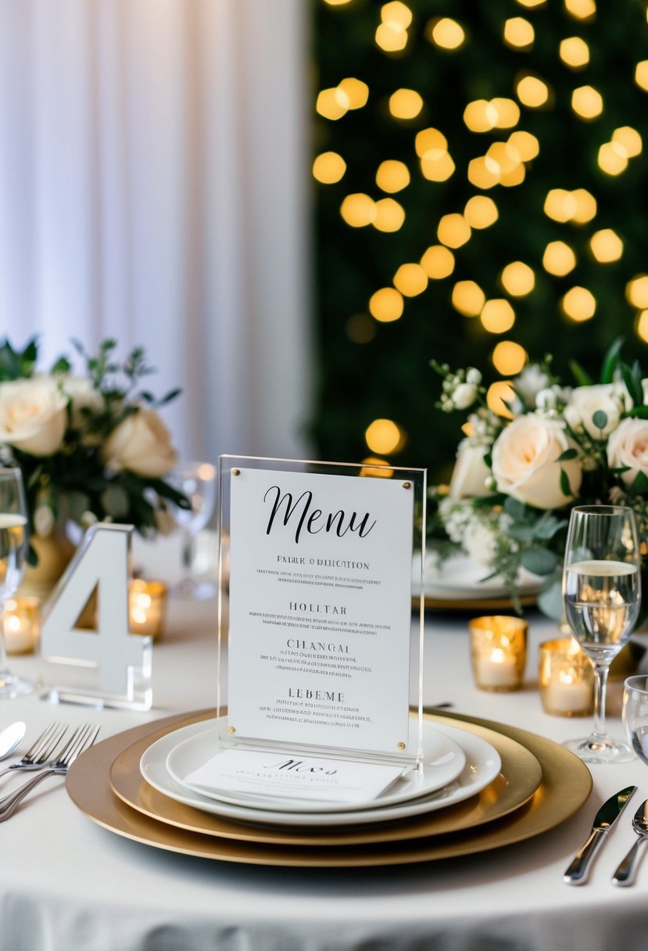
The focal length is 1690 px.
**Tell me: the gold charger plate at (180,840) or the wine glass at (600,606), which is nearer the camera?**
The gold charger plate.

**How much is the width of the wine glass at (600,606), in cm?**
5.3 centimeters.

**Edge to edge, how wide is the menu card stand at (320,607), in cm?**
13.1 centimeters.

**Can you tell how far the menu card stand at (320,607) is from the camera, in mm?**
1111 millimeters.

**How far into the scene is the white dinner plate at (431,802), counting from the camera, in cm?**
101.9 centimeters.

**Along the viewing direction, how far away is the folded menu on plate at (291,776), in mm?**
1069 millimeters.

